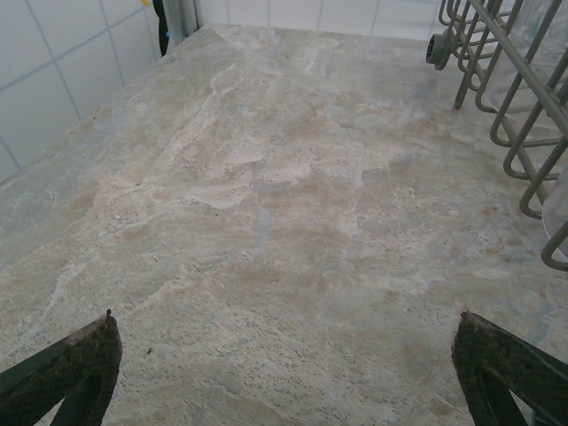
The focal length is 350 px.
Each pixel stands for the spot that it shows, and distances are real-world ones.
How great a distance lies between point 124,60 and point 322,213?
13.44 inches

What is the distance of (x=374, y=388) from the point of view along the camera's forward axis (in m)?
0.136

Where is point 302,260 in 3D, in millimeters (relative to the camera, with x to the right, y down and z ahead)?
(10, 24, 181)

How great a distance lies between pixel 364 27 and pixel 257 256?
1.366 ft

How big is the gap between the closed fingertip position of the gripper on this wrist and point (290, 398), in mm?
53

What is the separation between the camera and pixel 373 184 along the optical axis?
22.5cm

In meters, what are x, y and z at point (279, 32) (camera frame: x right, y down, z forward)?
(-0.005, -0.233, 0.443)

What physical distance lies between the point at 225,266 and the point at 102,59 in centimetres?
32.0

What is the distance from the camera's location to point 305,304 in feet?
0.533

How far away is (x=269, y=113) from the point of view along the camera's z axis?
0.291m

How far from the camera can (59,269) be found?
6.94 inches

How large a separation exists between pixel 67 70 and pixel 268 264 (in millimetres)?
298

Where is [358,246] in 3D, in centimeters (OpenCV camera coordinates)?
(4.1, 1.7, 18.8)

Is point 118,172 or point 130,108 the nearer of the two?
point 118,172

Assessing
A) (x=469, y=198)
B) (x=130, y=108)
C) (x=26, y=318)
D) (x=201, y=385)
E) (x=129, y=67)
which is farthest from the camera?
(x=129, y=67)

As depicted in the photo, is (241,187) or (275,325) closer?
(275,325)

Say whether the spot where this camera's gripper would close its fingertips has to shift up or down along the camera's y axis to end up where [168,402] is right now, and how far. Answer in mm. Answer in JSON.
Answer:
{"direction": "down", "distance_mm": 39}

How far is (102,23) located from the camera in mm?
363

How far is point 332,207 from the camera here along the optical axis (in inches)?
8.27

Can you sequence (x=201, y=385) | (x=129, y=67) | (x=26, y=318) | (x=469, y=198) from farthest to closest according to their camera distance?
1. (x=129, y=67)
2. (x=469, y=198)
3. (x=26, y=318)
4. (x=201, y=385)

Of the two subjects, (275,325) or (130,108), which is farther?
(130,108)

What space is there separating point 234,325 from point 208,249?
0.047m

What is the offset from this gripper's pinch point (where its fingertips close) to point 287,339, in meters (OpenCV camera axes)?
(0.000, 0.021, 0.055)

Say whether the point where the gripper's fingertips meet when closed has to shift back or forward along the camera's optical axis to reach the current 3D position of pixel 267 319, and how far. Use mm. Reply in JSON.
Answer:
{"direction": "forward", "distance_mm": 61}

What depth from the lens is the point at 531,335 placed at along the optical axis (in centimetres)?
15.4

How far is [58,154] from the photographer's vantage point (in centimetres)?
24.8

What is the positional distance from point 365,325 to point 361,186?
0.097 m
